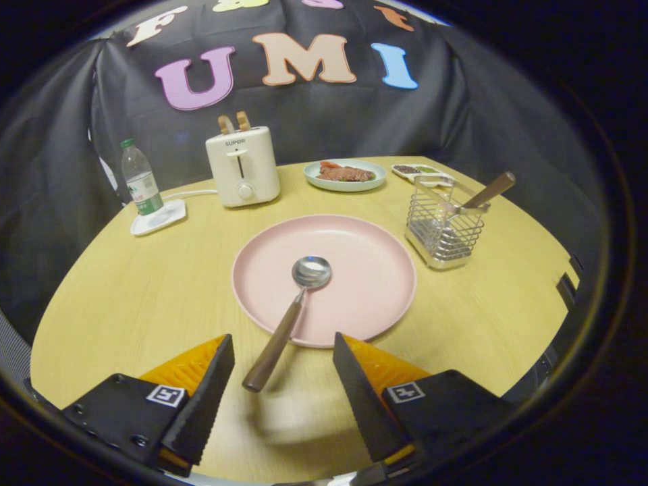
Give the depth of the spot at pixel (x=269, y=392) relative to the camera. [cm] roughly 14.2cm
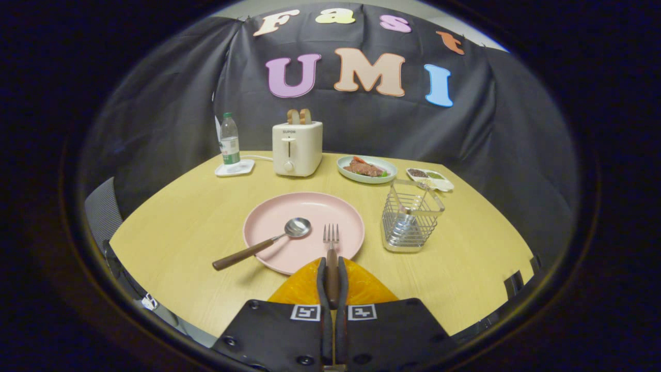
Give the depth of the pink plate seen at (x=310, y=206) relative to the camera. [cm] roughly 35.5cm
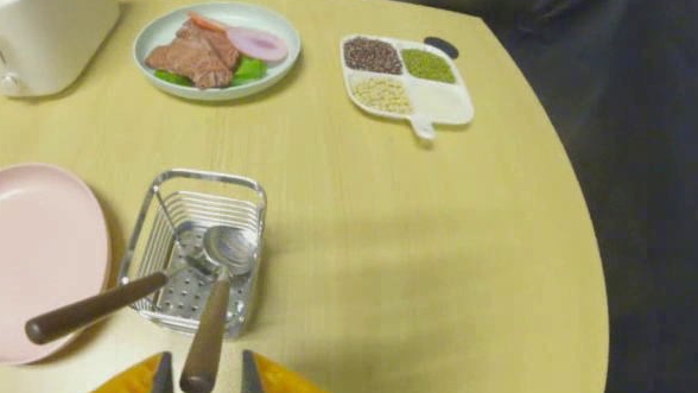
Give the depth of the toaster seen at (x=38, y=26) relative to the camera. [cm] roughly 26.8cm
